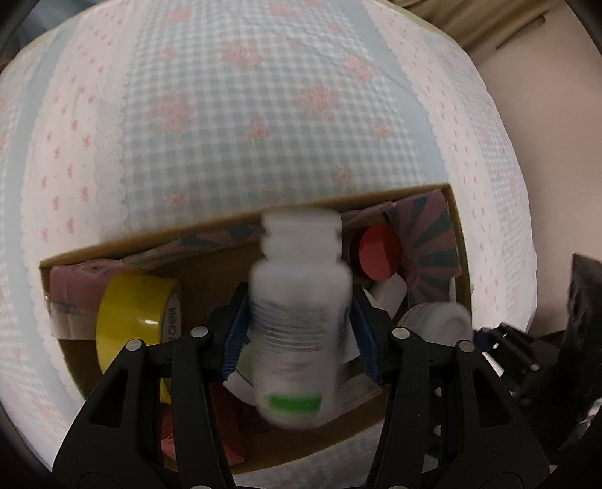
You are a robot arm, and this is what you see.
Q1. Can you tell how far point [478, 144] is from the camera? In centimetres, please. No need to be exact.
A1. 36

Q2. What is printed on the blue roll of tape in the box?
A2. The roll of tape is yellow, not blue.

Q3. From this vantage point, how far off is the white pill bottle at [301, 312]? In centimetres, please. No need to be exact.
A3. 8

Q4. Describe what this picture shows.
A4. A black gripper holds a white bottle over an open cardboard box of assorted items, which sits on a pastel checked and floral bed cover.

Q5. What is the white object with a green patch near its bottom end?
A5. It is a plastic bottle with a label.

